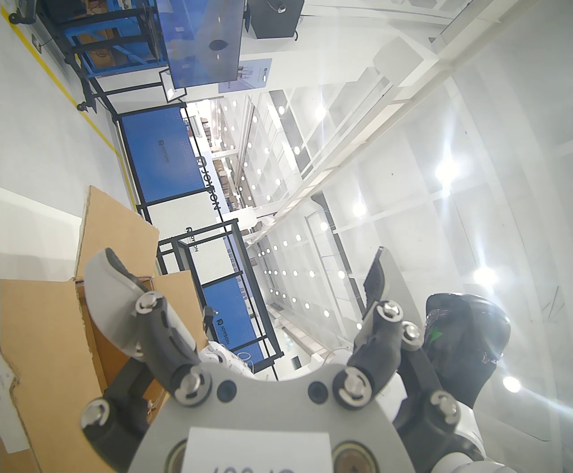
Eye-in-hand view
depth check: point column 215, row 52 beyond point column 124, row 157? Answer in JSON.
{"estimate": false}
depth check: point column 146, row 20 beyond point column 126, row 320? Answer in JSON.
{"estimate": true}
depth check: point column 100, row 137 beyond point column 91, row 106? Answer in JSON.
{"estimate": true}
